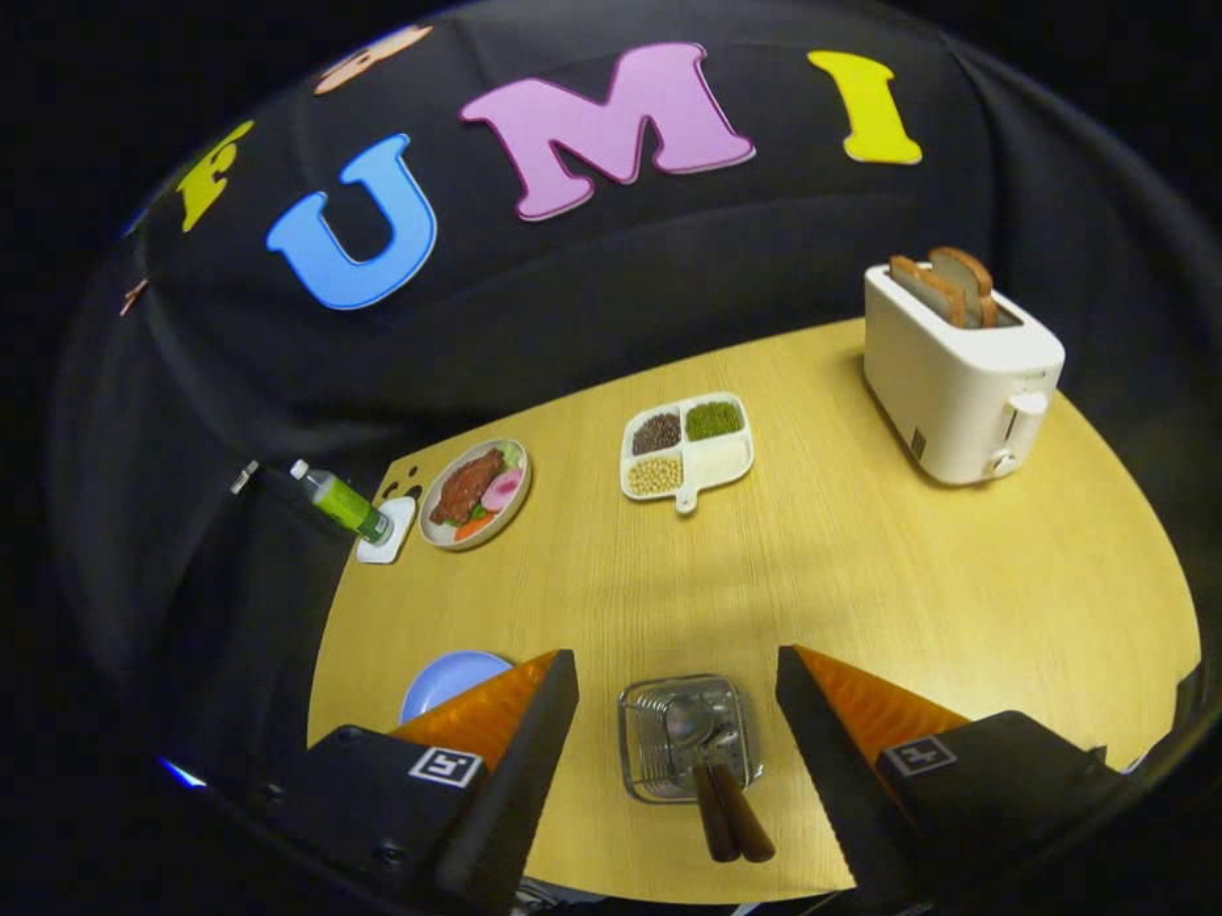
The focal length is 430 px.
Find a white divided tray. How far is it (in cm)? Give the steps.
Position in the image: (714, 459)
Edge pixels: (618, 471), (752, 441)
Size in pixels = √((752 − 618)² + (471 − 441)²) = 137 px
True size ≈ 16.4 cm
Depth = focal length × true size ÷ size in pixels = 430 × 16.4 ÷ 137 = 51.5 cm
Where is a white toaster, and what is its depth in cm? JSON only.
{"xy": [960, 381], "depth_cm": 25.0}
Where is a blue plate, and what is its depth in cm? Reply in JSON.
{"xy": [458, 669], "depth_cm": 37.7}
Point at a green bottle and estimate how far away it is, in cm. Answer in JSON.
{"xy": [330, 492], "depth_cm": 50.6}
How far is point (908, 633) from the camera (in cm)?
29.2
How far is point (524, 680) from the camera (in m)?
0.117
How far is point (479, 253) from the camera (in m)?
0.485
